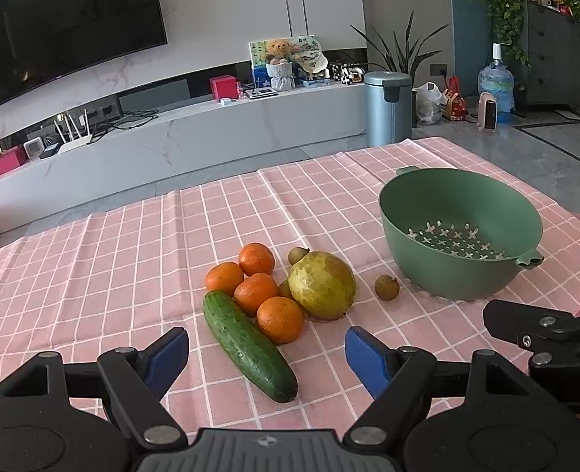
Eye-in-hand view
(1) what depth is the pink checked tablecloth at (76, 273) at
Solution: Approx. 44.9 centimeters
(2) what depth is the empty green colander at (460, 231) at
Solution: Approx. 43.3 centimeters
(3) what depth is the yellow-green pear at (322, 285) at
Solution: Approx. 31.2 centimeters
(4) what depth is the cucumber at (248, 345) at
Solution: Approx. 28.5 centimeters
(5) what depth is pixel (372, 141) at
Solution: Approx. 171.8 centimeters
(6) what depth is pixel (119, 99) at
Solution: Approx. 166.3 centimeters
